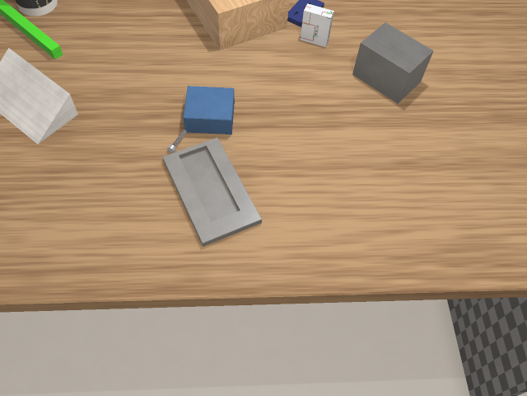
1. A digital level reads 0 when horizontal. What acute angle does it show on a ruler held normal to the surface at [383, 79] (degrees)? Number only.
0
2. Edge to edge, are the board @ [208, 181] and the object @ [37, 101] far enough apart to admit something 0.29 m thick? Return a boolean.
false
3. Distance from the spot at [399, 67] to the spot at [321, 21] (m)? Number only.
0.15
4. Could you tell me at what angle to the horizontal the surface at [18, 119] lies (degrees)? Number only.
31
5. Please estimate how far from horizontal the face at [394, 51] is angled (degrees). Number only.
0
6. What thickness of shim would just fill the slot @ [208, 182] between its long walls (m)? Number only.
0.04
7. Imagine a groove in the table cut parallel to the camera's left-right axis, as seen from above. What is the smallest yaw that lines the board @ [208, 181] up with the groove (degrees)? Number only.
64
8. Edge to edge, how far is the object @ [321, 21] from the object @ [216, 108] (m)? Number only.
0.18
